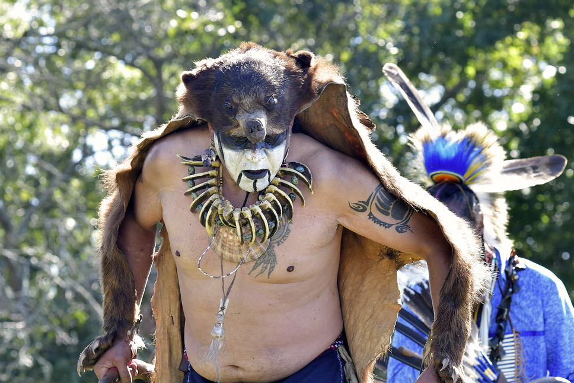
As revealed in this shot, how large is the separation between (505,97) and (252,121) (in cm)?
1635

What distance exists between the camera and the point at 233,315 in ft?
19.8

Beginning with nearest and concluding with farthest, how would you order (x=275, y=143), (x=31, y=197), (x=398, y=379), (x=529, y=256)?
(x=275, y=143)
(x=398, y=379)
(x=529, y=256)
(x=31, y=197)

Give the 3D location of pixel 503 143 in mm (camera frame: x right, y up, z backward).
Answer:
(2278, 506, -20274)

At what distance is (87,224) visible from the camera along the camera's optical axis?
2262 centimetres

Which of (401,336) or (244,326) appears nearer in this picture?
(244,326)

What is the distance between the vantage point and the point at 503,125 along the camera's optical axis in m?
22.2

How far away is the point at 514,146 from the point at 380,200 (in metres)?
14.8

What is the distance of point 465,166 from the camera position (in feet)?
27.0

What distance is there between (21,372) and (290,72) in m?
16.6

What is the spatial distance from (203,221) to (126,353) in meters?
0.76

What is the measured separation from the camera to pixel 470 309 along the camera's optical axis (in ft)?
19.2

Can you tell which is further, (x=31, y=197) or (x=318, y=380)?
(x=31, y=197)

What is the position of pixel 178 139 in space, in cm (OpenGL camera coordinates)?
(-36, 18, -642)

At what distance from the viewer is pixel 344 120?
6.18 m

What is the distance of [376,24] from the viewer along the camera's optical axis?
71.5 feet

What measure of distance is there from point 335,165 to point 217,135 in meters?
0.39

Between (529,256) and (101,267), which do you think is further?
(529,256)

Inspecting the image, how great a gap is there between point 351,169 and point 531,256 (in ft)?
46.7

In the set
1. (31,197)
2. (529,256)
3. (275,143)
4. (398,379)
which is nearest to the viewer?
(275,143)

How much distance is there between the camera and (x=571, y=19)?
68.0ft

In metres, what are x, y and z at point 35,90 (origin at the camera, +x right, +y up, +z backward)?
(-3.12, 1.25, -23.77)

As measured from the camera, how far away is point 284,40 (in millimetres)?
21369
